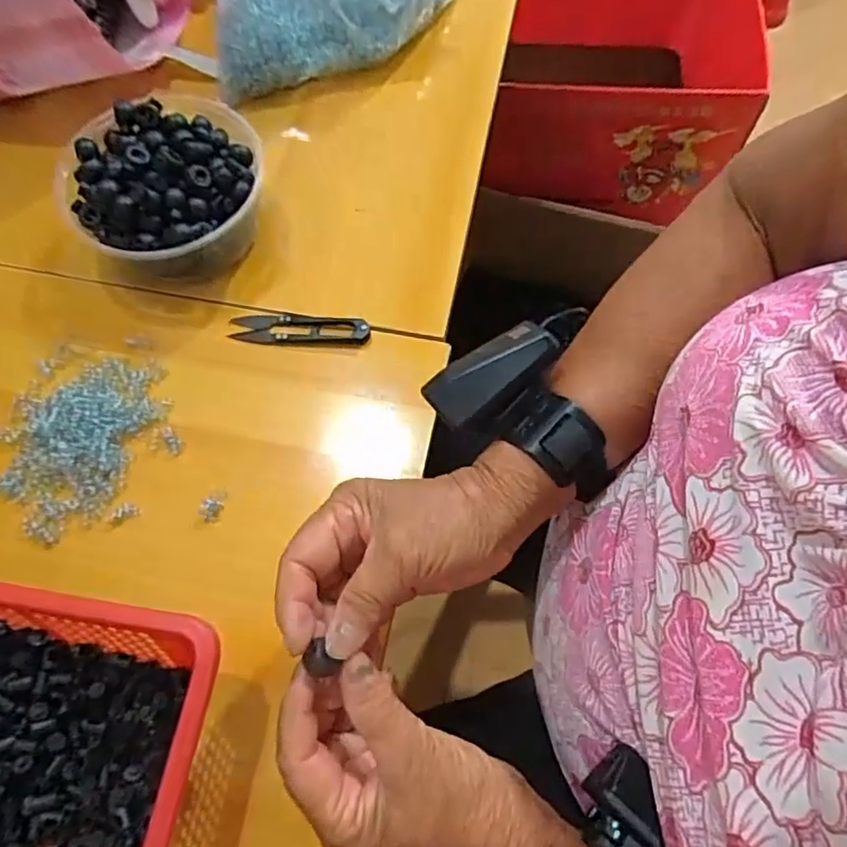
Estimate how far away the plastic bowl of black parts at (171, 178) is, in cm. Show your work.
Edge pixels: (56, 186), (263, 186)
True span ≈ 15.2 cm
Apparent span = 263 - 56 = 207 px
Focal length ≈ 590 px
Distance = focal length · true span / apparent span = 590 · 15.2 / 207 = 43.3 cm
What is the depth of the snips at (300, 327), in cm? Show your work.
Edge pixels: (232, 326), (371, 331)
True span ≈ 10.2 cm
Apparent span = √((371 - 232)² + (331 - 326)²) = 139 px
Distance = focal length · true span / apparent span = 590 · 10.2 / 139 = 43.3 cm
